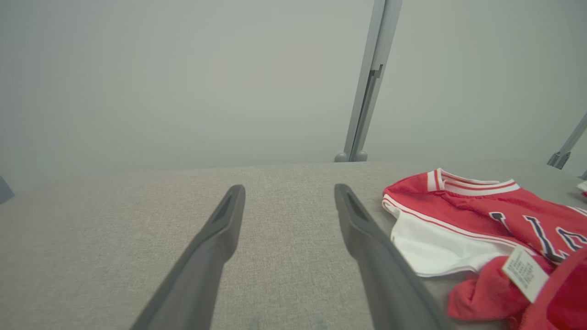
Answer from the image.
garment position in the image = column 481, row 220
